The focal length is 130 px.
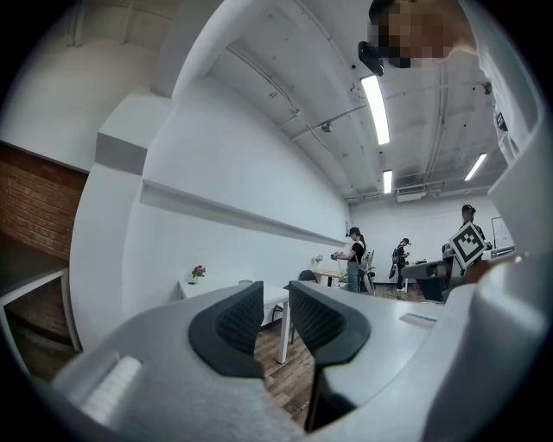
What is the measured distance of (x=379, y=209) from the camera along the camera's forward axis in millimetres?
4218

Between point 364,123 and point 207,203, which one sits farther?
point 364,123

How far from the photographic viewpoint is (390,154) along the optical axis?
2.481 m

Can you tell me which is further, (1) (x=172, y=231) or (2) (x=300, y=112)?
(2) (x=300, y=112)

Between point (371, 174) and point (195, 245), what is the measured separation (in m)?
4.451

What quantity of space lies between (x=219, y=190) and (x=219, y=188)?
0.057 ft

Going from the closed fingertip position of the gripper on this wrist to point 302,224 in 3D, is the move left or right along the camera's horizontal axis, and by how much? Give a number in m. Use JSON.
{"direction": "right", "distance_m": 0.430}

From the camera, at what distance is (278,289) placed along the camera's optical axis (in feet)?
3.567

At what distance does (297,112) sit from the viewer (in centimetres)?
156.4

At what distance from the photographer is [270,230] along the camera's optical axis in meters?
1.770

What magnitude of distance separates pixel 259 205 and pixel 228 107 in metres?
1.306

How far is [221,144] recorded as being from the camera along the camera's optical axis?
1.183 metres

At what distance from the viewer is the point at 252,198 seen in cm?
140.8

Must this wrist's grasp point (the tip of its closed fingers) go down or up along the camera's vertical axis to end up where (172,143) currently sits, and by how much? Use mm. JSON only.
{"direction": "up", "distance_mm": 686}

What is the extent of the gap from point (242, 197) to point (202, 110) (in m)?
1.049

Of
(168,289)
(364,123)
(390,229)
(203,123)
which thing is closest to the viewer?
(168,289)

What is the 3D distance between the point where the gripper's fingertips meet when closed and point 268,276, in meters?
1.701

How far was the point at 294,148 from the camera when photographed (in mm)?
2245

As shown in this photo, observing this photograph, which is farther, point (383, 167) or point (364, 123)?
point (383, 167)

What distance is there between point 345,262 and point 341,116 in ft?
13.731

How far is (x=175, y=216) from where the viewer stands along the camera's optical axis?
96.5 centimetres

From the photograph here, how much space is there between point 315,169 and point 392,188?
3.106 meters

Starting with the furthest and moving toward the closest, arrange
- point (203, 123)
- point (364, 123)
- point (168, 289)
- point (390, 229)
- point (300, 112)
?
point (390, 229) → point (364, 123) → point (300, 112) → point (203, 123) → point (168, 289)

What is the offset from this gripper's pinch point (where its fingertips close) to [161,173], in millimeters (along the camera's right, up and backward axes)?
(-885, 404, -663)

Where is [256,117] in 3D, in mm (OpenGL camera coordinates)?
(-288, 1470, -1600)

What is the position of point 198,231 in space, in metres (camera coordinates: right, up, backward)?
(-0.719, -0.120, -1.098)

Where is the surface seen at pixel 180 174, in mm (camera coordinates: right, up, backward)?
(-774, 357, -884)
